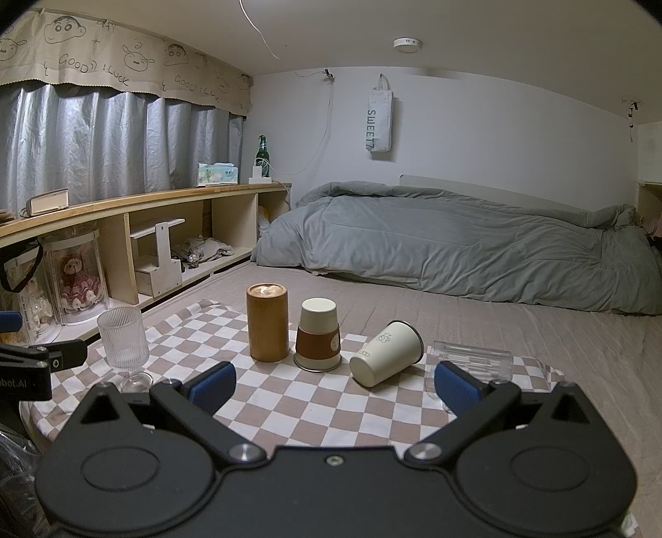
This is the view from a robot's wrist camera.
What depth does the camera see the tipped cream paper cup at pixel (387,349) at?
45.8 centimetres.

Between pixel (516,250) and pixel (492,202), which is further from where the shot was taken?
Pixel (492,202).

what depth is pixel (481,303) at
100.9 centimetres.

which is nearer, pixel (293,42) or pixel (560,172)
Pixel (293,42).

